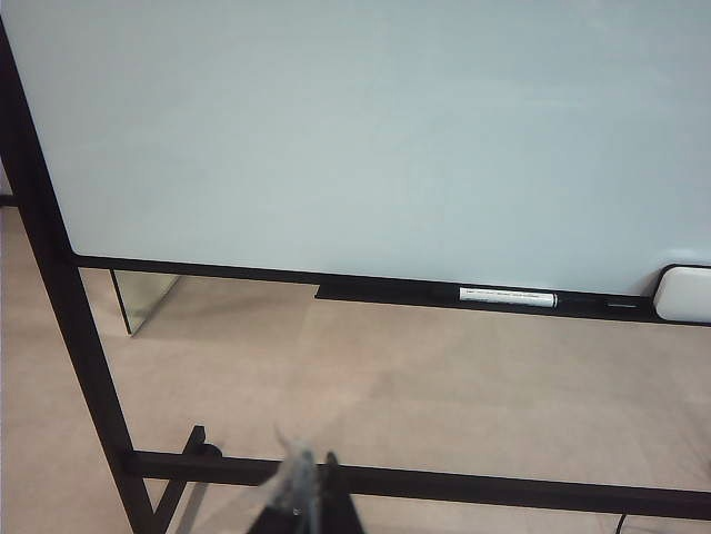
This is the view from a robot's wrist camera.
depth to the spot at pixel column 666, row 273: 0.539 m
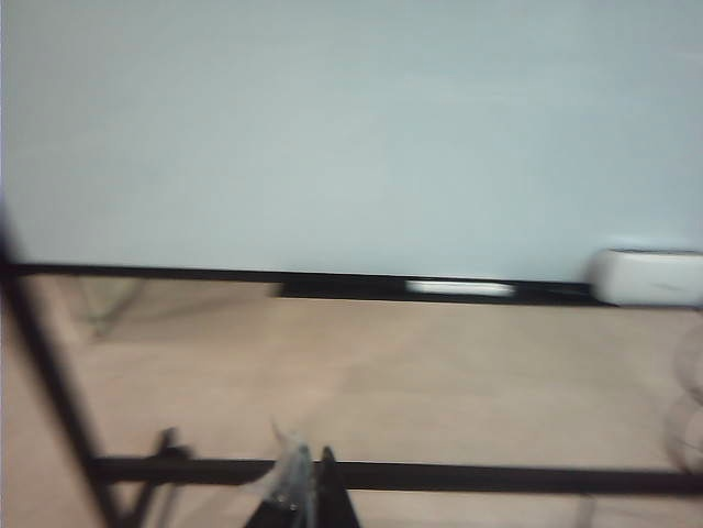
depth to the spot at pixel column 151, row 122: 0.492 m
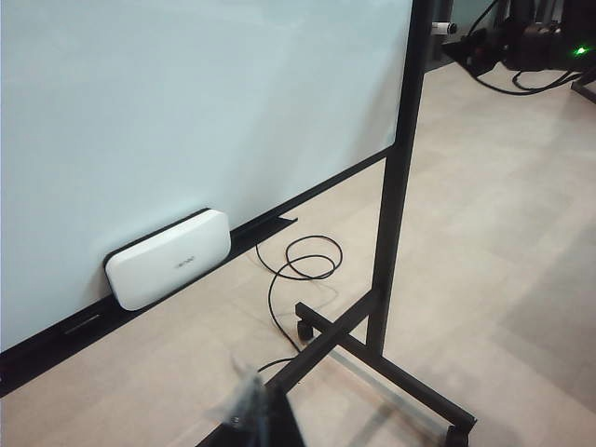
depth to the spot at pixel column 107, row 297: 0.406 m
